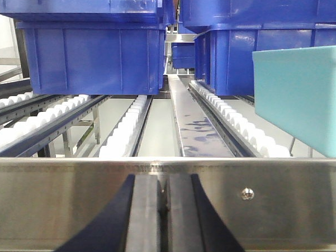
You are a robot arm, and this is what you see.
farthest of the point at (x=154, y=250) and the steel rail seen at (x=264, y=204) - The steel rail seen at (x=264, y=204).
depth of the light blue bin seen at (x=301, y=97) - 316 mm.
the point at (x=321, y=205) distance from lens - 210 mm.
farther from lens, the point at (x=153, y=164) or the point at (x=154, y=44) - The point at (x=154, y=44).
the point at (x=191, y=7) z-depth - 712 mm.
